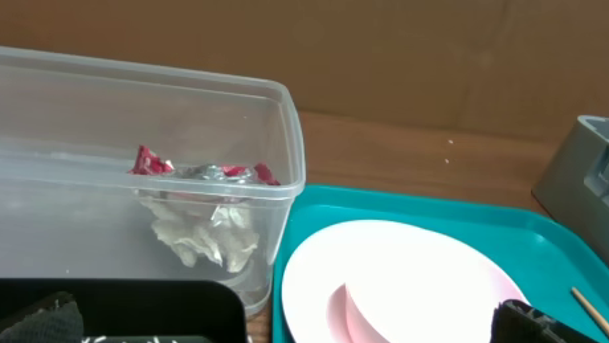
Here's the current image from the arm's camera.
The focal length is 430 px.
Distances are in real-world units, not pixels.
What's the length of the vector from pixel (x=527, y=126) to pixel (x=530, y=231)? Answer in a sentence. It's about 27.2 cm.
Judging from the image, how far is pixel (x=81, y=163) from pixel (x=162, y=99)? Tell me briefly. Around 10.1 cm, point to point.
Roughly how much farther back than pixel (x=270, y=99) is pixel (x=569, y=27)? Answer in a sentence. The gap is 19.4 cm.
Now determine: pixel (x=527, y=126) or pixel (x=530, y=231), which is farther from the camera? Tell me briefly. Probably pixel (x=527, y=126).
